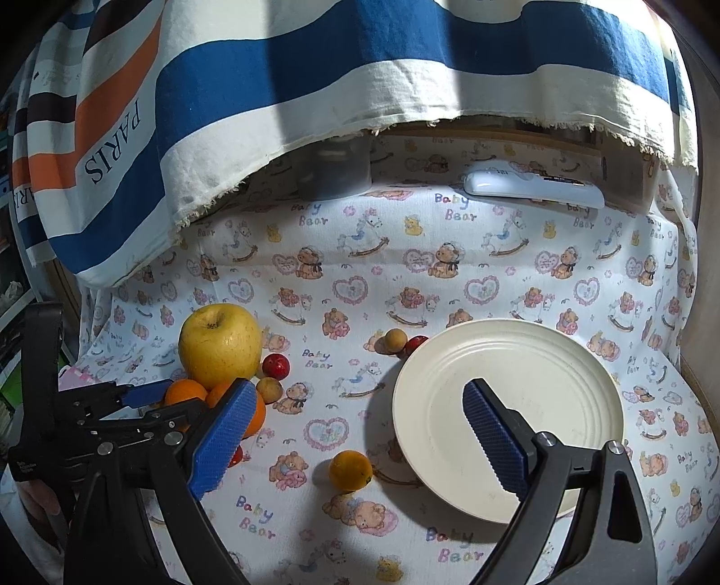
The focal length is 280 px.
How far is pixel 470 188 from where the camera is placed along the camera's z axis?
8.24 inches

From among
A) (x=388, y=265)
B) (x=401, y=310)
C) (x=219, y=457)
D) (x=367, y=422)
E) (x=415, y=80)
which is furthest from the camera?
(x=401, y=310)

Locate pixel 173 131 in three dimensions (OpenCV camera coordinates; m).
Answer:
(-0.115, -0.106, 0.115)

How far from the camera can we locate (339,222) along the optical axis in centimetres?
24.0

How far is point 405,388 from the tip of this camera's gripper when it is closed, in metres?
0.09

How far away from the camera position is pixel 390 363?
0.26 m

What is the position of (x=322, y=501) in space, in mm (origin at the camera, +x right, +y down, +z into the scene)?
(-26, 133, 151)

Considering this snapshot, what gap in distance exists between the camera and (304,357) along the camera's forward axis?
281mm

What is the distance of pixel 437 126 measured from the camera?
11.81 inches

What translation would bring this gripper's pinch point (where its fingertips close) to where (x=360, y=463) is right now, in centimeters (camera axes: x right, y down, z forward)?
(-0.1, 6.4, 2.5)

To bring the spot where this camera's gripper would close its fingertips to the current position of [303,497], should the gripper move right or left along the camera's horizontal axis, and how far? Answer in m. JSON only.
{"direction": "left", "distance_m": 0.040}

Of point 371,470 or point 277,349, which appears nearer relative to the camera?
point 371,470

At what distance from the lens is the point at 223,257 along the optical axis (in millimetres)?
278

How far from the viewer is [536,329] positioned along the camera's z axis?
0.758 ft

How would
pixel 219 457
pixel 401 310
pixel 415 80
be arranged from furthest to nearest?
pixel 401 310
pixel 415 80
pixel 219 457

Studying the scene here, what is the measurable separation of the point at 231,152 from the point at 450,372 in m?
0.24

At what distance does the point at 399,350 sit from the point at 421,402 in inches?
2.81

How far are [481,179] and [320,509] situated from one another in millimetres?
281

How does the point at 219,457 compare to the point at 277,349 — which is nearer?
the point at 219,457

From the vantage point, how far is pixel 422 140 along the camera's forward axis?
0.30 m

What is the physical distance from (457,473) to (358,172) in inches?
10.45

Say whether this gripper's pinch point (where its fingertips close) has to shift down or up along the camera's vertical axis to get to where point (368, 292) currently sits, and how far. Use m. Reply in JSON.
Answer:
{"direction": "up", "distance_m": 0.048}

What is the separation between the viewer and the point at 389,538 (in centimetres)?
12.4

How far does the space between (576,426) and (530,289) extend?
0.14m

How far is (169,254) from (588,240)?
484 mm

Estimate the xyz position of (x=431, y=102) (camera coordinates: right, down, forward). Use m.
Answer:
(0.047, -0.133, 0.143)

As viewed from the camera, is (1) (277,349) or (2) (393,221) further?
(1) (277,349)
